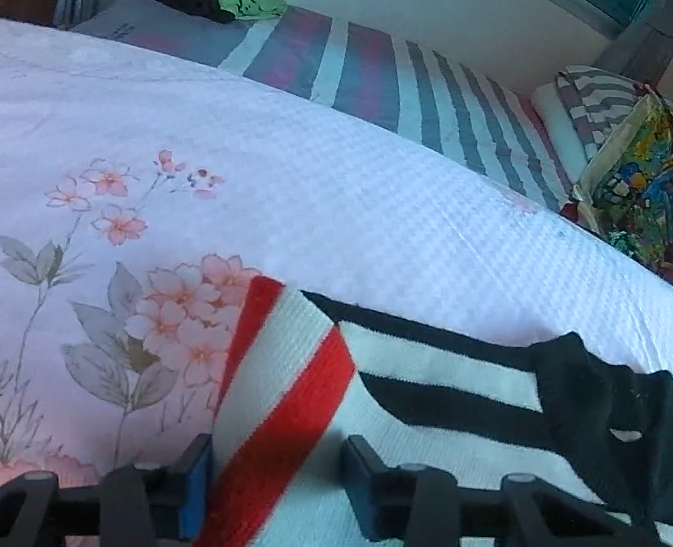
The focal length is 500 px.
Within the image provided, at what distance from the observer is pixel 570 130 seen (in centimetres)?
131.3

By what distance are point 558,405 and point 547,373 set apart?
0.018m

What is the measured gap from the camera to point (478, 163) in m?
1.050

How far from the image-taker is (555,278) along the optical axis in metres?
0.318

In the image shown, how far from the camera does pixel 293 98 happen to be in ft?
1.170

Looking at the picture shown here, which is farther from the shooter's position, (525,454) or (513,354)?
(513,354)

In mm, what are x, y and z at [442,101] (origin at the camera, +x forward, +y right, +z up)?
(1238, 280, 447)

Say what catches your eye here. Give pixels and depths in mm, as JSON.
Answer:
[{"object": "bright multicoloured bag", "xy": [643, 188], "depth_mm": 1100}, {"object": "striped pillow", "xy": [591, 92], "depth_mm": 1325}, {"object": "floral bedspread", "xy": [25, 172], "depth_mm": 209}, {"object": "striped sheet", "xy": [362, 65], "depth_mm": 1212}, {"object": "small striped garment", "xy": [462, 407], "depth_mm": 200}]

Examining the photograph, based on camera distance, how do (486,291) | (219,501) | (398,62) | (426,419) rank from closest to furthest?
(219,501), (426,419), (486,291), (398,62)

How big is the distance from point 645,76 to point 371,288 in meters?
1.813

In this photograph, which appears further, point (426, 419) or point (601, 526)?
point (426, 419)

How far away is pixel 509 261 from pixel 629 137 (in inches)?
44.27

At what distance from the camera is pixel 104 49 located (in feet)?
1.061

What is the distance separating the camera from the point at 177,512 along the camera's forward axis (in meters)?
0.093

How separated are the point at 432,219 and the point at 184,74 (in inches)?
7.83

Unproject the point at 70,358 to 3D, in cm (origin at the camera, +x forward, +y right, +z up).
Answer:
(15.7, -9.3, -2.9)

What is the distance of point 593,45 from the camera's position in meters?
1.482

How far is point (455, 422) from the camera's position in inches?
7.59
